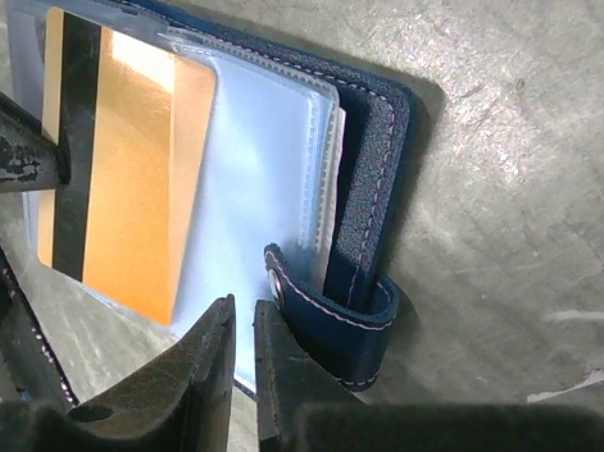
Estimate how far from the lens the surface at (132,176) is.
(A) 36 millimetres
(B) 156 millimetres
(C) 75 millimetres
B
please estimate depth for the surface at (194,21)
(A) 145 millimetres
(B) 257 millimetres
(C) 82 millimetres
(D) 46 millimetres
A
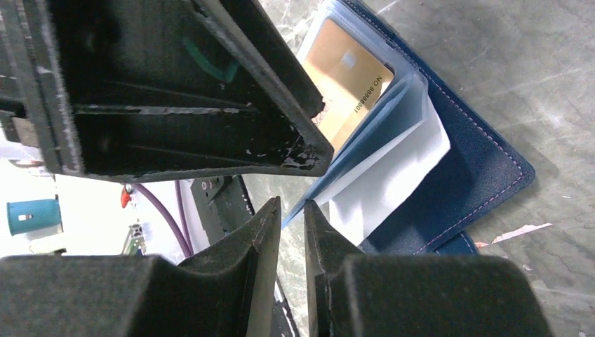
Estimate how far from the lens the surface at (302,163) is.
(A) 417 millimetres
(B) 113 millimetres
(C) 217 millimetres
B
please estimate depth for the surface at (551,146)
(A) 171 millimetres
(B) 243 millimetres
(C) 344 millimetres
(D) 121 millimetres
D
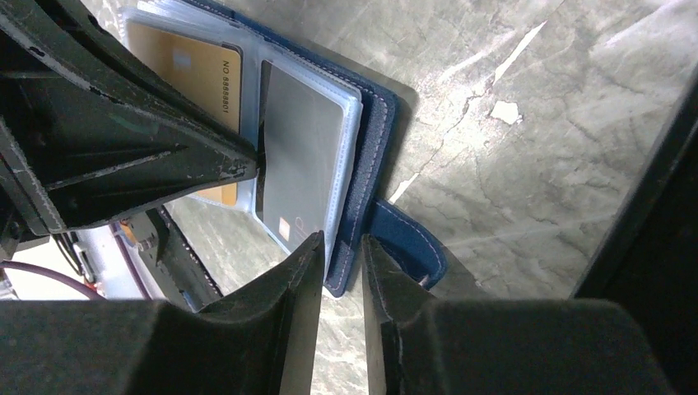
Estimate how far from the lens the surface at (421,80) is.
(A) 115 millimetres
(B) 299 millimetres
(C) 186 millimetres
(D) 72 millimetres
A
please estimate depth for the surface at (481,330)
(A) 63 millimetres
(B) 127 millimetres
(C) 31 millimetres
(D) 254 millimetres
C
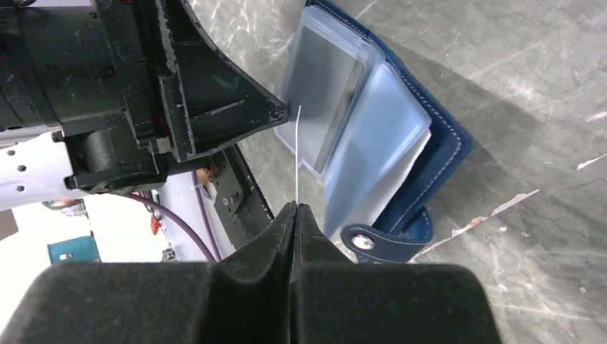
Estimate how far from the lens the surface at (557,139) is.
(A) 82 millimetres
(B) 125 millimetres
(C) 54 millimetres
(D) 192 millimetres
B
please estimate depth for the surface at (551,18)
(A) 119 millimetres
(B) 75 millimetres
A
